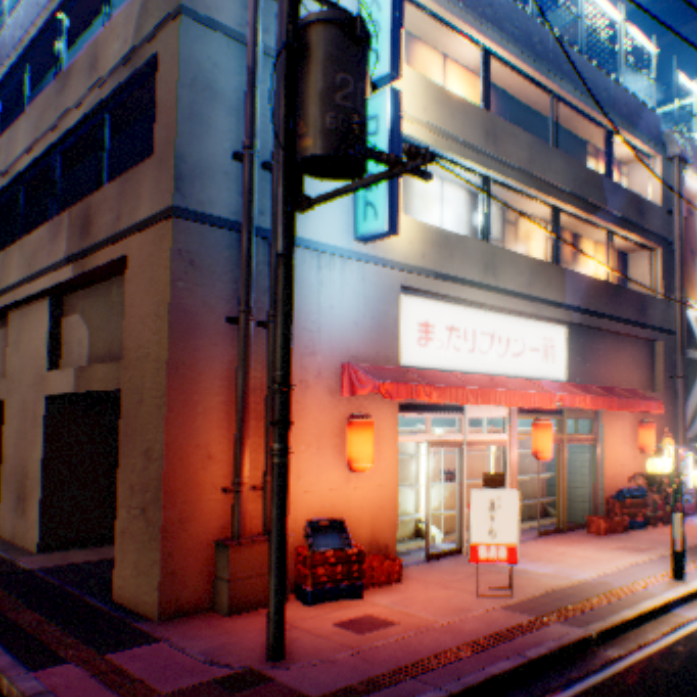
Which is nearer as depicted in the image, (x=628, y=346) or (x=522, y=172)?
(x=522, y=172)

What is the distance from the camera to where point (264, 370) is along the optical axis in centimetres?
1069

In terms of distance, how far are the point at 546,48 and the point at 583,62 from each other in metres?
1.79

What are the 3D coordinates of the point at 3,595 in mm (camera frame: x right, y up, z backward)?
(-5242, -3889, -11063)

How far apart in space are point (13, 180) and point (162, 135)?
8.44 metres

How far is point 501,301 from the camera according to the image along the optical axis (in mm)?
14515

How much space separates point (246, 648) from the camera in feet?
26.4

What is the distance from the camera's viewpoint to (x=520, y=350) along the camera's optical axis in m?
15.2

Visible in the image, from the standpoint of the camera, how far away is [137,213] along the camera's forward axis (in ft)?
36.3

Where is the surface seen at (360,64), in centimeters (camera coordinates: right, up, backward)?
(20, 314, -750)

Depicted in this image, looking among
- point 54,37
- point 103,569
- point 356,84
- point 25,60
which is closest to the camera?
point 356,84

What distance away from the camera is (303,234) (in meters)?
11.4

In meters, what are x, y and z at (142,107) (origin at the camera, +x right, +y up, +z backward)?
(-3.57, 4.31, -12.84)

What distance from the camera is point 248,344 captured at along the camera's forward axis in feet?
33.3

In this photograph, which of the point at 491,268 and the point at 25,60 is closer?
the point at 491,268

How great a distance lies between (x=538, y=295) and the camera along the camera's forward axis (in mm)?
15416

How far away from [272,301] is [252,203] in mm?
1492

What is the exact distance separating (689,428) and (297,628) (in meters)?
16.3

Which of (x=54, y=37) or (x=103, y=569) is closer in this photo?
(x=103, y=569)

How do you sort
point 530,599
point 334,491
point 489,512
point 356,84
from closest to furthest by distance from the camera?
point 356,84
point 530,599
point 489,512
point 334,491

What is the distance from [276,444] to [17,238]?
1214cm

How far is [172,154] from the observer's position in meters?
10.2

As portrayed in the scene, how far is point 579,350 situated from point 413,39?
860 cm
